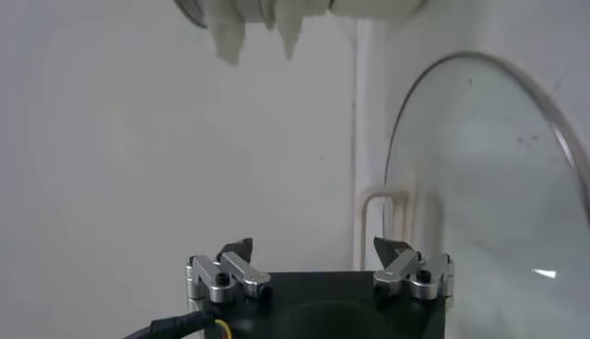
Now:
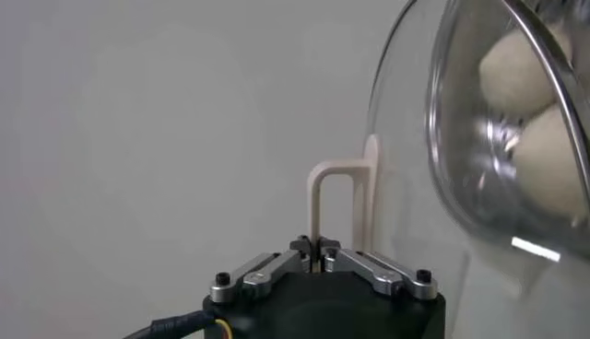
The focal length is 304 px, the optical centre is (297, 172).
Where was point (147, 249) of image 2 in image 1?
[53, 195]
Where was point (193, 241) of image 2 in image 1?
[94, 182]
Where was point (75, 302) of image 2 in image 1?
out of view
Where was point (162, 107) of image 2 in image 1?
[45, 56]
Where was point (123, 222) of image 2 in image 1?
[27, 171]
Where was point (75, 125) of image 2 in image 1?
out of view
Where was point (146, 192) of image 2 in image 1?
[43, 140]
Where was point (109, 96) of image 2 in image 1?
out of view
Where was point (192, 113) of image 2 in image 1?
[74, 59]
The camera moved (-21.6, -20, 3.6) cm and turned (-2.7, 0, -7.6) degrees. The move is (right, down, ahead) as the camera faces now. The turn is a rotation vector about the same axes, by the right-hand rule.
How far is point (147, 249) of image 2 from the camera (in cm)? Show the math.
Match in image 1: (53, 195)
Lens distortion: small
With the camera's turn undone = (53, 195) rotated by (2.7, 0, 7.6) degrees = (53, 148)
Disparity in y = 148 - 249 = -101 px
Pixels from centre = 148 - 172 = -24 px
Depth = (focal length * move down - pixels from centre * move ahead) / disparity = (304 * (-20) - (-24) * 3.6) / (-101) = (-6080 - (-86.4)) / (-101) = -5993.6 / (-101) = 59.3 cm
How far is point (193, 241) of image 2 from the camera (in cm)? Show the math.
Match in image 1: (94, 182)
Lens distortion: small
With the camera's turn undone = (94, 182) rotated by (2.7, 0, 7.6) degrees = (95, 141)
Disparity in y = 141 - 241 = -100 px
Pixels from centre = 141 - 172 = -31 px
Depth = (focal length * move down - pixels from centre * move ahead) / disparity = (304 * (-20) - (-31) * 3.6) / (-100) = (-6080 - (-111.6)) / (-100) = -5968.4 / (-100) = 59.7 cm
